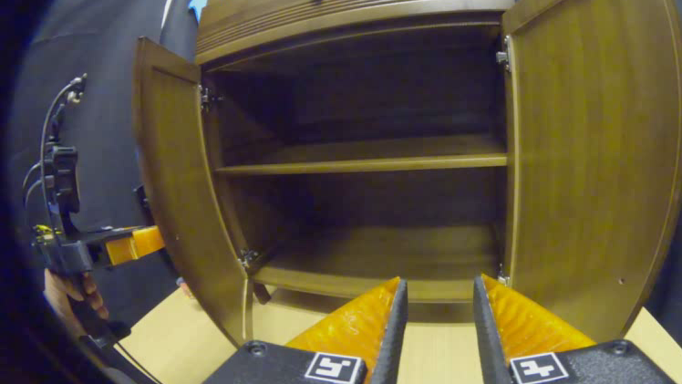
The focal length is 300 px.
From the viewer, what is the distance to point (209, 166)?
533 mm

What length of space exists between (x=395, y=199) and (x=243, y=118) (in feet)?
1.53

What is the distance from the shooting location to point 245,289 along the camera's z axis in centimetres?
63.2

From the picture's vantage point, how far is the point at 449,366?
1.389ft

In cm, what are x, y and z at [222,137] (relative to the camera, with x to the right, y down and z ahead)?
(-25.0, -11.5, 55.9)

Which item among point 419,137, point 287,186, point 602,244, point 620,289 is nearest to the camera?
point 620,289

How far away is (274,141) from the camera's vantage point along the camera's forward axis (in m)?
0.71

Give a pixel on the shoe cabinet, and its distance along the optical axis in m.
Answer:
(364, 105), 0.687 m

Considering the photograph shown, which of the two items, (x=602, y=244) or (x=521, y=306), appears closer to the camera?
(x=521, y=306)

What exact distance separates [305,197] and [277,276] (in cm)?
31.3

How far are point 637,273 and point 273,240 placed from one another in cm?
74.0

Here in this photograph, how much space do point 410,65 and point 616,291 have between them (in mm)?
651

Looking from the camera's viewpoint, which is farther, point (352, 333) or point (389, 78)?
point (389, 78)

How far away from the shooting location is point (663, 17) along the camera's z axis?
0.04 m

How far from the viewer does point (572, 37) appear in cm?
13.7

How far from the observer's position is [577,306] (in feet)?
0.58

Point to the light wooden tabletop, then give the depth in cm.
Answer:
[438, 378], 40.5 cm

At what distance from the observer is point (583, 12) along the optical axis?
4.39 inches

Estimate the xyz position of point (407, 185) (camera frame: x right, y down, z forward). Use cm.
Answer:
(17.8, -1.9, 77.3)
